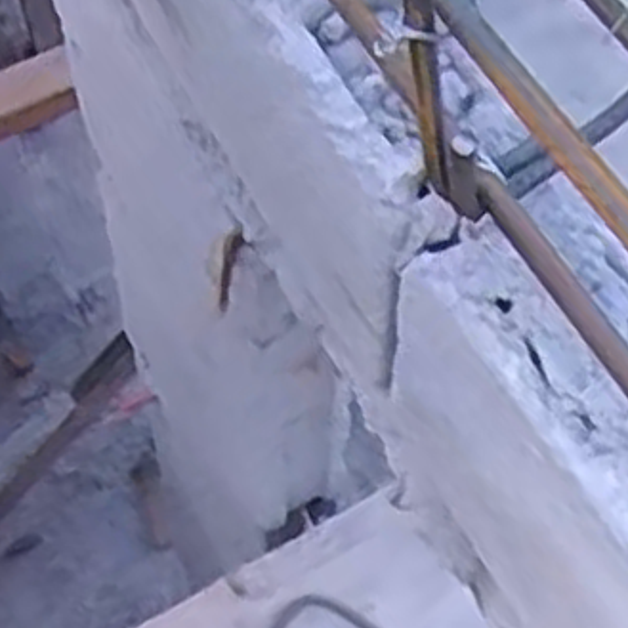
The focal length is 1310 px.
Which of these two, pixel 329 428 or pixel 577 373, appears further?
pixel 329 428

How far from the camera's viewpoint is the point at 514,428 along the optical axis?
1.898 feet

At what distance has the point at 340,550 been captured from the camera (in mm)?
1371

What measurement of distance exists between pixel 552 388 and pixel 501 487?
0.102 meters

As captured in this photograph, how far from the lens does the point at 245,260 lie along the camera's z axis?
943mm

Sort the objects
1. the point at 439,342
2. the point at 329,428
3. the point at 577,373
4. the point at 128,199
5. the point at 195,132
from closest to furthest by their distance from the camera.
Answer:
the point at 577,373
the point at 439,342
the point at 195,132
the point at 329,428
the point at 128,199

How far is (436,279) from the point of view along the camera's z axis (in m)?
0.585

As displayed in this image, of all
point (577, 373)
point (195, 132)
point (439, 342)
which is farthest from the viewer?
point (195, 132)

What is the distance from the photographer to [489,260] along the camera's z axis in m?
0.572

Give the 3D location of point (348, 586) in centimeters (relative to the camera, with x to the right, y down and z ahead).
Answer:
(3.4, 27.4, 135.5)

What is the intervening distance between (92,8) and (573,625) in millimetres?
741

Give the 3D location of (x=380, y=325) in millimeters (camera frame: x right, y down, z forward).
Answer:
(35, 6, 685)

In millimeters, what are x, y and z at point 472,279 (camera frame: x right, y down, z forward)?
(69, -15, 575)

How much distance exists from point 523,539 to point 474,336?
0.420 feet

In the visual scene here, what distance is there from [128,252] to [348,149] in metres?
0.976

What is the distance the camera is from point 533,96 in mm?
392

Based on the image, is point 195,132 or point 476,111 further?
point 195,132

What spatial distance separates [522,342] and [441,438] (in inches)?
5.35

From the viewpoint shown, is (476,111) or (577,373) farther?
(476,111)

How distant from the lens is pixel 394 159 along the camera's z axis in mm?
599

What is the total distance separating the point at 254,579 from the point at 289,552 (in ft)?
0.145

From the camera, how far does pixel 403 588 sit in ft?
4.407

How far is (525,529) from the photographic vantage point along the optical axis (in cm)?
63.3
